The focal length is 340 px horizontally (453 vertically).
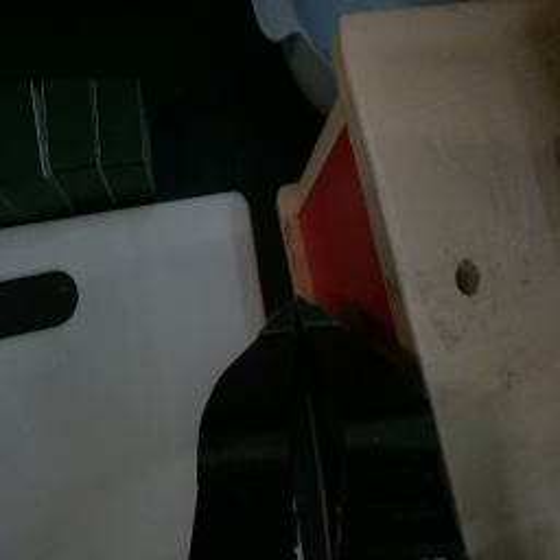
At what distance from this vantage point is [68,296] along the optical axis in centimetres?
18.9

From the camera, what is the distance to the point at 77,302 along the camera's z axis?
7.43 inches

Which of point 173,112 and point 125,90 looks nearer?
point 125,90

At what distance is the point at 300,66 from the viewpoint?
20.3 centimetres

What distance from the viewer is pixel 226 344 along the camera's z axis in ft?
0.66

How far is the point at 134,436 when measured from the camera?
0.18 meters

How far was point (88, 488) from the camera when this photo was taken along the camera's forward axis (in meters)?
0.17

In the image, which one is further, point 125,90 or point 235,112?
point 235,112

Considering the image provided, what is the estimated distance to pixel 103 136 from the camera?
16.9cm

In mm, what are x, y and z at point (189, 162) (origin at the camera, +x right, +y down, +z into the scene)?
(-56, -56, 216)

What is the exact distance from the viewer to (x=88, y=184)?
178mm

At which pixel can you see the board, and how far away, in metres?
[132, 307], 0.194 metres

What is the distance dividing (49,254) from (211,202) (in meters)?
0.09

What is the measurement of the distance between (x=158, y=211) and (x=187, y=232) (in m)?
0.02

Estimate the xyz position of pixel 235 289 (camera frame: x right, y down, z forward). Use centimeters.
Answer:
(-2.6, 0.4, 20.7)

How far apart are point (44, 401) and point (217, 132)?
0.15 meters

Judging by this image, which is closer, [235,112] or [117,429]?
[117,429]

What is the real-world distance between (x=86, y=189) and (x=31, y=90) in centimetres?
4.1
